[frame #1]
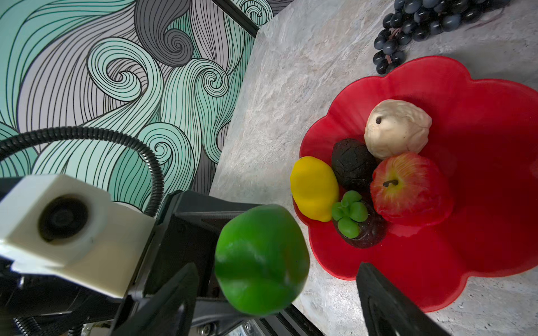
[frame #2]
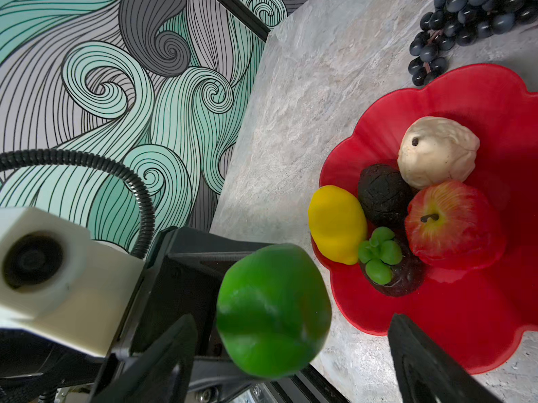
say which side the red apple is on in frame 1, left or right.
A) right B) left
A)
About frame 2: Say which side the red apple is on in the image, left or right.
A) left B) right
B)
